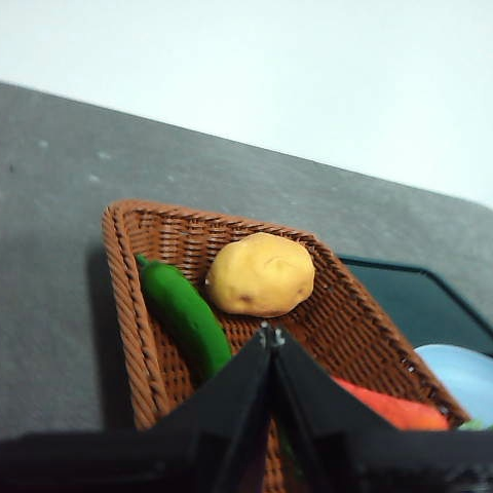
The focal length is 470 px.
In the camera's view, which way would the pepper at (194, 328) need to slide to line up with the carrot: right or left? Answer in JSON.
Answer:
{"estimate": "right"}
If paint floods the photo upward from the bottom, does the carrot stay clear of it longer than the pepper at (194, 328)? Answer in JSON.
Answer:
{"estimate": "no"}
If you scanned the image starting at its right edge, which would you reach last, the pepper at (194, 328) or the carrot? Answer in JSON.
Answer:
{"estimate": "the pepper"}
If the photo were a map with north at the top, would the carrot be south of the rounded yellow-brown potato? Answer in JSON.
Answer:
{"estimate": "yes"}
